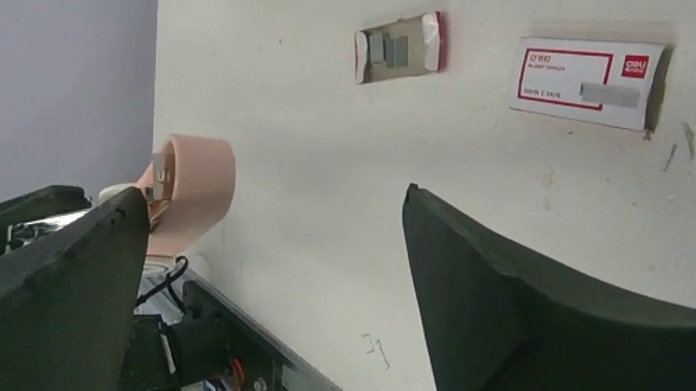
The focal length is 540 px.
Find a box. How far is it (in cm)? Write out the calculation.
Position in the image: (590, 81)
Edge pixels: (515, 65), (653, 88)
Size in pixels = √((653 − 515)² + (88 − 65)²) = 140 px
Actual size ≈ 6.5 cm
Distance from the camera = focal length × actual size ÷ size in pixels = 540 × 6.5 ÷ 140 = 25.1 cm
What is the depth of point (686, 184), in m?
0.235
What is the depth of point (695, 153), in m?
0.232
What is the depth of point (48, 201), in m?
0.203
